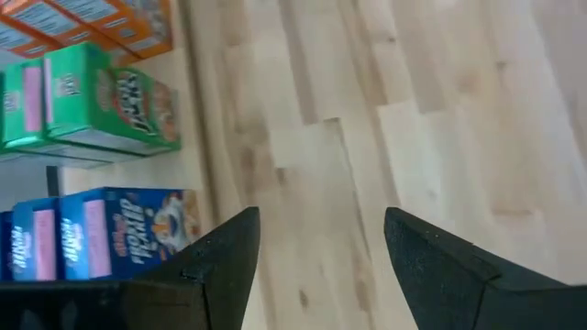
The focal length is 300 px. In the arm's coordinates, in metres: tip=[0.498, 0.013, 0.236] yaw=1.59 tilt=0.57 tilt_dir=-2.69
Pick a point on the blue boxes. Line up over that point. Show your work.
Blue boxes: pixel (111, 233)
Going straight down, the gripper lands at: (359, 217)
Error right in the picture: about -0.169 m
Error up in the picture: about -0.012 m
Picture right, in the arm's axes = (cos(yaw), sin(yaw)) = (cos(1.59), sin(1.59)) = (-0.019, 1.000)
Picture up, in the arm's axes = (-sin(yaw), cos(yaw)) = (-1.000, -0.019)
Move = error right * picture right + error up * picture up = -0.169 * (-0.019, 1.000) + (-0.012) * (-1.000, -0.019) = (0.015, -0.169) m
Goal = tip + move = (0.498, 0.013) + (0.015, -0.169) = (0.513, -0.156) m
Length of the move = sqrt(0.015^2 + (-0.169)^2) = 0.170 m
Lined up already (within 0.02 m)? 0.170 >= 0.02, so no
